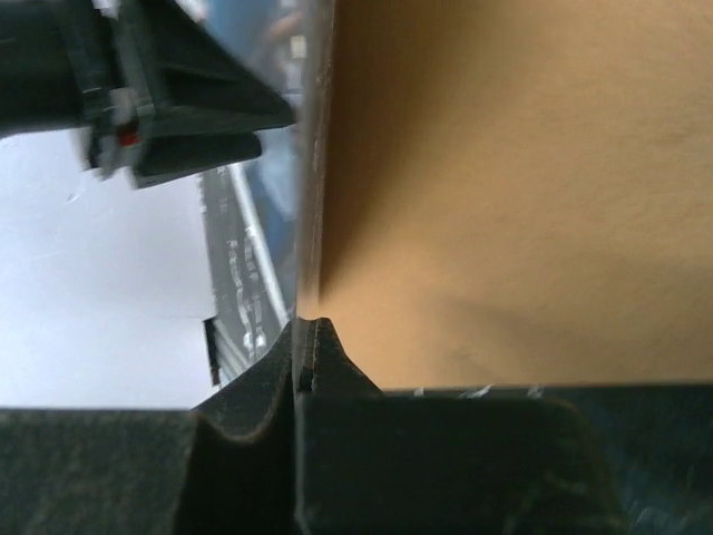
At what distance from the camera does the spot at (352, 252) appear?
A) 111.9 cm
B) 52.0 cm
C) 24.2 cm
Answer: C
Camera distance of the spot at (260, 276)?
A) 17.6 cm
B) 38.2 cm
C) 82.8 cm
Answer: B
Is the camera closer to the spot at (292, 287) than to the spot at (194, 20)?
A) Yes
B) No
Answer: B
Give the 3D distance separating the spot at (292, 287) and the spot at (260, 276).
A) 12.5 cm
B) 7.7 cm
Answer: B
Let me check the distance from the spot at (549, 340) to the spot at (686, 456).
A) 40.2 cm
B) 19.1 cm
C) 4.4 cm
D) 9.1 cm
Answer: C
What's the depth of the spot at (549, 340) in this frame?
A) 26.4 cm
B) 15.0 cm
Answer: B
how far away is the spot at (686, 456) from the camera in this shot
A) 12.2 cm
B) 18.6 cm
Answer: A
